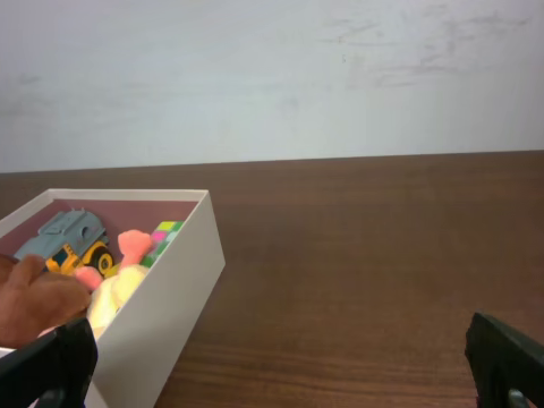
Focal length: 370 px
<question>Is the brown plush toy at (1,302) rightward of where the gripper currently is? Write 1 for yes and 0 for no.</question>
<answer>0</answer>
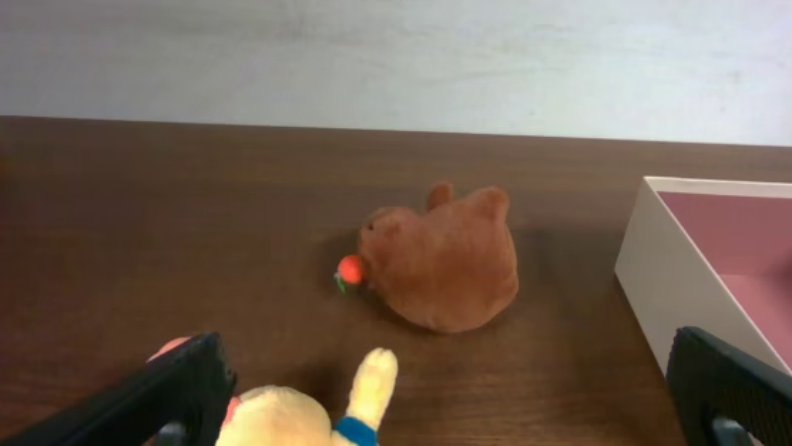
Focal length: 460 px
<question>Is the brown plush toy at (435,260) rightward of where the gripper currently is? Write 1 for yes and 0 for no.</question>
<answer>0</answer>
